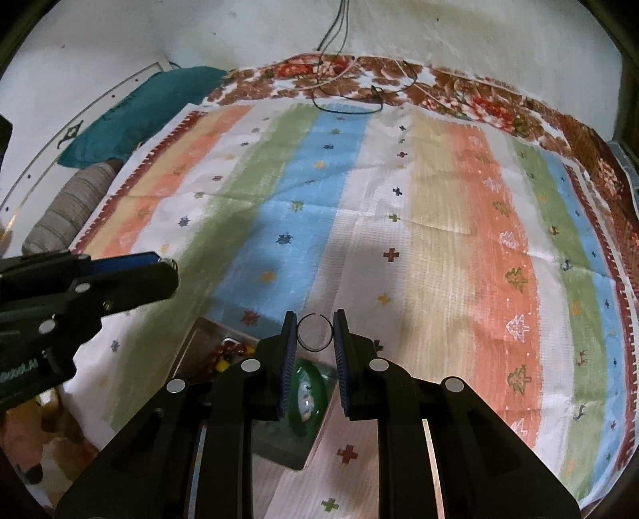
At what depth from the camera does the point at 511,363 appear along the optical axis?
20.3cm

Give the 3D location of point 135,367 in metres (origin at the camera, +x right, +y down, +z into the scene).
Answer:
(-0.235, 0.136, 0.227)

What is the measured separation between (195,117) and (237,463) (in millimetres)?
878

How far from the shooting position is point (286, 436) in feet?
0.63

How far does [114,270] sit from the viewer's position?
9.0 centimetres

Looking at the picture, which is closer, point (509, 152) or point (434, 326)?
point (434, 326)

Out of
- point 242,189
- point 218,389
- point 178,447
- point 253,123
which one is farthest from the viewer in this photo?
point 253,123

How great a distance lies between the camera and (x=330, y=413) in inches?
8.01

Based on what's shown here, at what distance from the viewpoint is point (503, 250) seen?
0.923 ft

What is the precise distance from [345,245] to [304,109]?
1.478ft

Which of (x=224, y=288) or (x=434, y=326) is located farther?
(x=224, y=288)

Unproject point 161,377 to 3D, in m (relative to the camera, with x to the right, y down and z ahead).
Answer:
(-0.187, 0.138, 0.223)

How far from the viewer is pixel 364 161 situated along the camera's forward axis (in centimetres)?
40.7

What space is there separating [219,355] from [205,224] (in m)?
0.21

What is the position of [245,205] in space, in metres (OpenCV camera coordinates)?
(-0.117, -0.088, 0.372)

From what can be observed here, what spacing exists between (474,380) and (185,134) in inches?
32.88

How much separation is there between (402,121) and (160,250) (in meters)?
0.56

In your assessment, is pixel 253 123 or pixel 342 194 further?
pixel 253 123

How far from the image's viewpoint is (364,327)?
249mm

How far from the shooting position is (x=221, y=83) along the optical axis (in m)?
0.72

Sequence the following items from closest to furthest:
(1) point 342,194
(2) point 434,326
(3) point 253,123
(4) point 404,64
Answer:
1. (2) point 434,326
2. (1) point 342,194
3. (3) point 253,123
4. (4) point 404,64

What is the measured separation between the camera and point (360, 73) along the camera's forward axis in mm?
639

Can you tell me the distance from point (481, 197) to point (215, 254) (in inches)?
16.89
